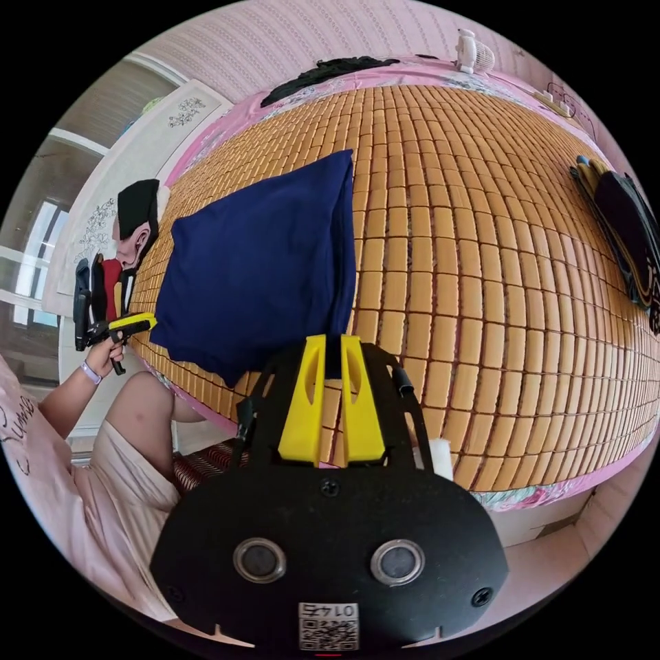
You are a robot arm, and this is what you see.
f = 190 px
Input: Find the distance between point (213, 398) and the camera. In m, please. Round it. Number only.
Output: 0.26
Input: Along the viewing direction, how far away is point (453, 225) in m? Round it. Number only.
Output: 0.16
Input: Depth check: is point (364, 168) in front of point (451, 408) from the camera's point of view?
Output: no
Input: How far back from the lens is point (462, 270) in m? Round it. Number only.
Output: 0.16
